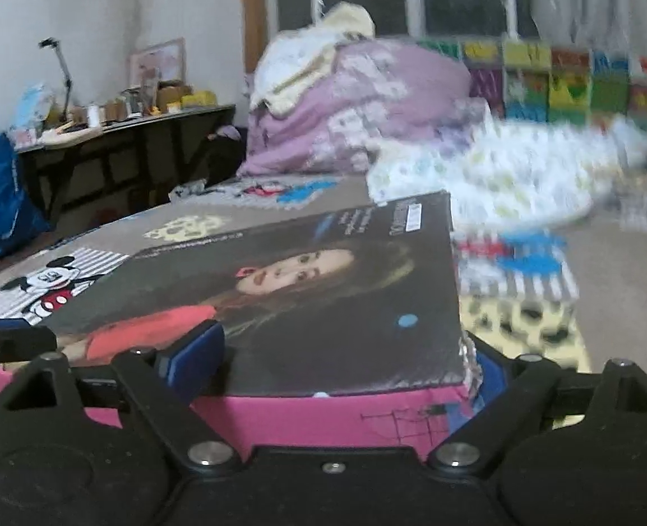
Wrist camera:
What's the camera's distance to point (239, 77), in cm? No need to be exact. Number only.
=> 184
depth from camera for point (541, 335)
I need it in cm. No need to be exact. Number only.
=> 39
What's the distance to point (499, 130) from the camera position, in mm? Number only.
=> 884
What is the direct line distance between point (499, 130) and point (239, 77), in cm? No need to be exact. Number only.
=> 139
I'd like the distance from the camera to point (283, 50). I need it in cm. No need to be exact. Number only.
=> 129
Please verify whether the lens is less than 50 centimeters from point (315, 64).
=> no
